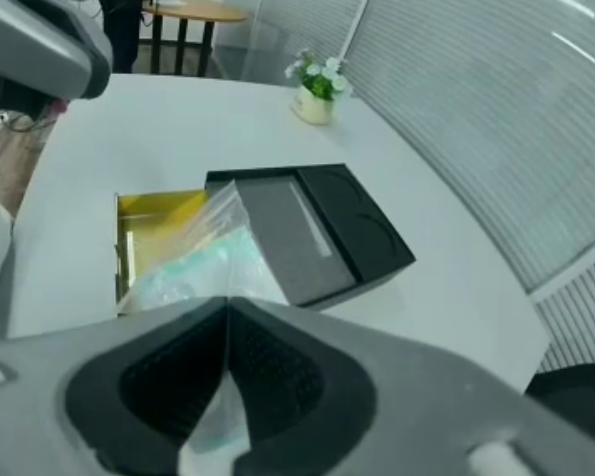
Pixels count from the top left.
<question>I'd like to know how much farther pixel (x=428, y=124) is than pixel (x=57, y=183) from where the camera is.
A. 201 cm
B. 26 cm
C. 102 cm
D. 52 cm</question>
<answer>D</answer>
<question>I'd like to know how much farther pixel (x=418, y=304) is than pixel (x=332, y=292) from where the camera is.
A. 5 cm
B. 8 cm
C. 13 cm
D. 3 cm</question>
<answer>C</answer>
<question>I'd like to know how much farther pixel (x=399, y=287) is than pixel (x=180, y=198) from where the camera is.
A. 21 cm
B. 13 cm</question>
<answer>B</answer>
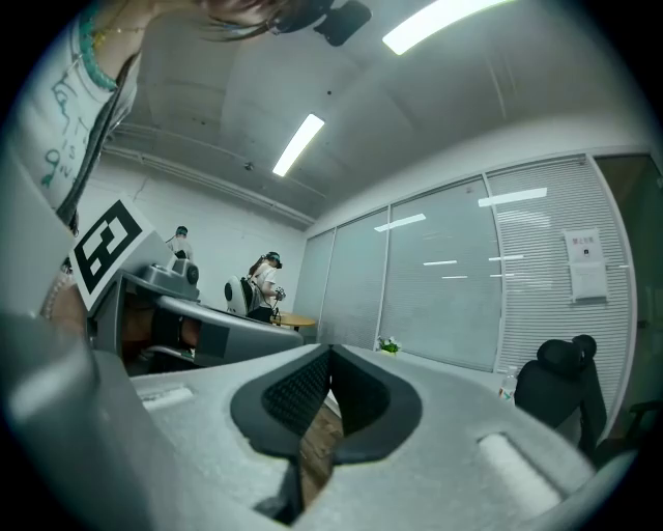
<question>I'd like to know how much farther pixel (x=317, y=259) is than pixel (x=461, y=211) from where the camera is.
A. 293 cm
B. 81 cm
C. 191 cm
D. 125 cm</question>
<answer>C</answer>
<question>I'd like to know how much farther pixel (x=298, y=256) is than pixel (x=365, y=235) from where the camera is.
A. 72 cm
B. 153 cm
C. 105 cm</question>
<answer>B</answer>
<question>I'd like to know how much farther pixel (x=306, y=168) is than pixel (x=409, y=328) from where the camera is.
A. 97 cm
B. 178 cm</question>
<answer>B</answer>
